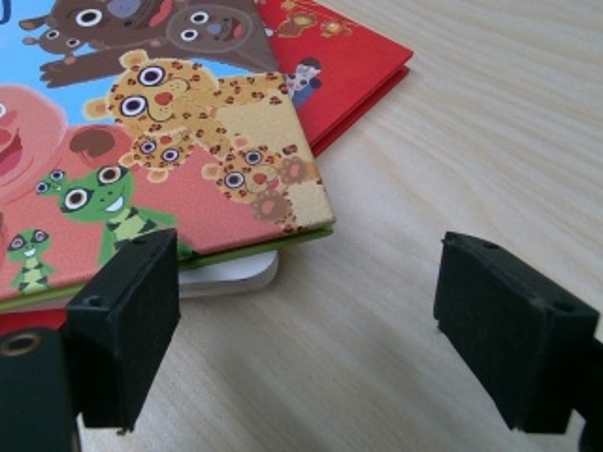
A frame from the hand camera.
| the red book at column 340, row 57 camera range | 163 millimeters |
| less depth (point column 93, row 407 vs point column 513, row 117) | Point column 93, row 407 |
| point column 473, row 187 range from camera | 148 millimeters |
| point column 445, row 225 camera range | 141 millimeters |
| distance from point column 93, row 407 to point column 298, row 113 | 116 millimeters |
| true distance the red book at column 340, row 57 to point column 473, row 187 | 71 millimeters |
